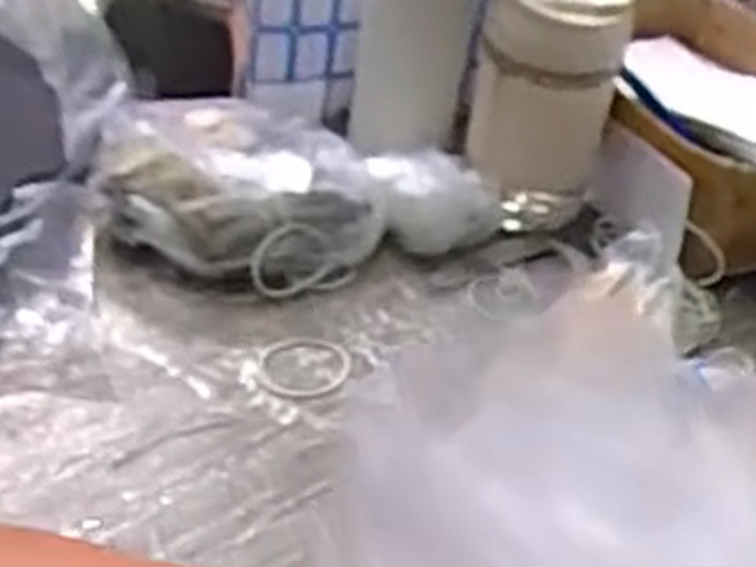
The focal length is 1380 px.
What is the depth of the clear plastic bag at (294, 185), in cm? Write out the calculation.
Opposite edges: (106, 125), (498, 230)
Real size ≈ 23.7 cm
Size in pixels = √((498 - 106)² + (230 - 125)²) = 406 px
Distance from the camera = focal length · real size / size in pixels = 1380 · 23.7 / 406 = 80.6 cm
